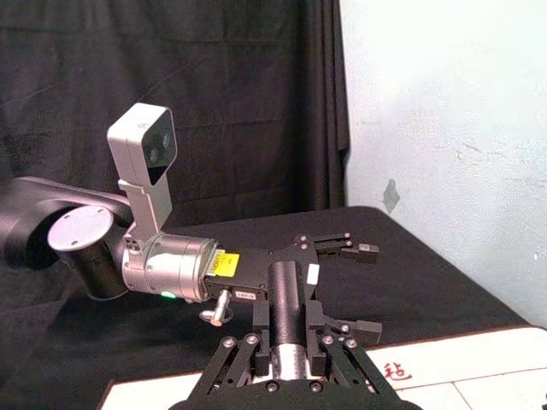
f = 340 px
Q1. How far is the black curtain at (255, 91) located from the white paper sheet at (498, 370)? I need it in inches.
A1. 29.4 inches

